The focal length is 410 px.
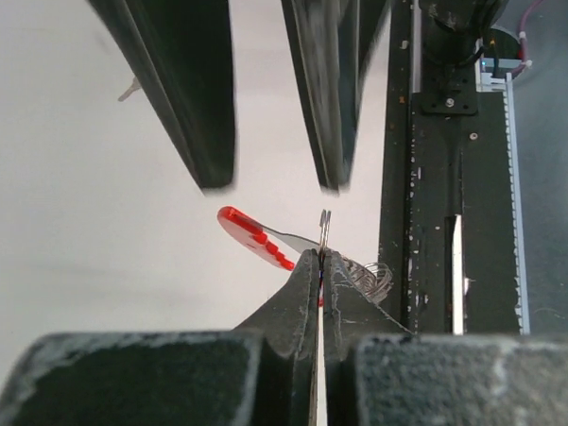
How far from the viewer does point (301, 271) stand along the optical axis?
0.119m

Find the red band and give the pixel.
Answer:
(248, 234)

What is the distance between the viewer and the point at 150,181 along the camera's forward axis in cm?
53.9

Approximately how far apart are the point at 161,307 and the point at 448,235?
1.115 ft

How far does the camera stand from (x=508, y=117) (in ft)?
1.591

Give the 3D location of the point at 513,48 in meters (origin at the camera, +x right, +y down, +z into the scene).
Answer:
(0.310, -0.223, 0.514)

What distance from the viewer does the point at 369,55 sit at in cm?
10.1

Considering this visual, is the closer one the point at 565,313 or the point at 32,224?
the point at 565,313

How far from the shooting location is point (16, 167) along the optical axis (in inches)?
22.76

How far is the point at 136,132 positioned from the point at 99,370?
1.894 ft

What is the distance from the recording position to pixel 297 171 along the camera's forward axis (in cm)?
51.2

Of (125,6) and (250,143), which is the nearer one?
(125,6)

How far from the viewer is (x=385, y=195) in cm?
48.9

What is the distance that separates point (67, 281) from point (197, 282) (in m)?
0.158

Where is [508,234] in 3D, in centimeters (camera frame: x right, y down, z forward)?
(25.7, 2.5, 43.8)

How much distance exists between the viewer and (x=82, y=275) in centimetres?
51.0

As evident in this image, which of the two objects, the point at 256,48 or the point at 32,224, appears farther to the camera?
the point at 256,48

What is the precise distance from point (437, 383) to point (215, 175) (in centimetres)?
7.9
